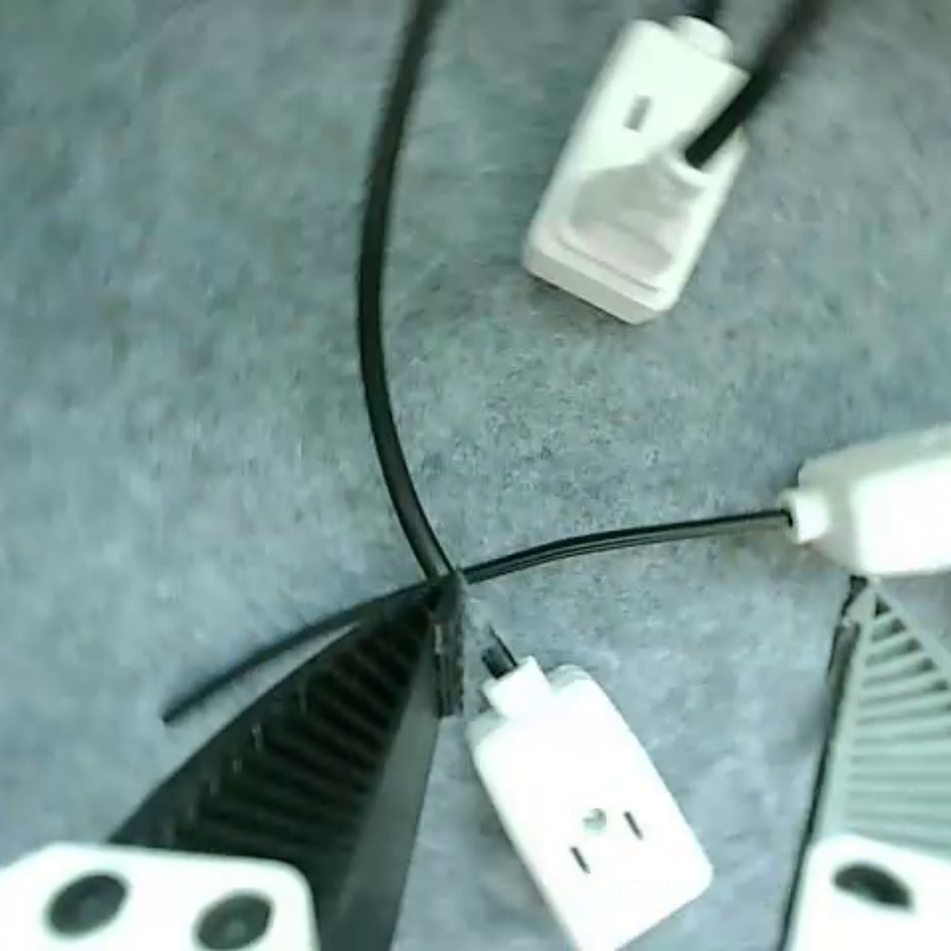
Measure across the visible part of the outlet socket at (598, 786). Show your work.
Physical size ~ 2.9 cm
Opposite edges: (512, 838), (648, 757)
Apparent size = sqrt((648 - 512)**2 + (838 - 757)**2) = 158 px
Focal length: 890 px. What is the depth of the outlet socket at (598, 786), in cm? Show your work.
Depth = focal length * physical size / apparent size = 890 * 2.9 / 158 = 16.3 cm
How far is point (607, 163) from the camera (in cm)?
15.9
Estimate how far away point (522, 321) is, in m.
0.182
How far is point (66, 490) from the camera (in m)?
0.174
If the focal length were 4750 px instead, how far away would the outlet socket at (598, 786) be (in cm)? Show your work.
Depth = focal length * physical size / apparent size = 4750 * 2.9 / 158 = 87.2 cm
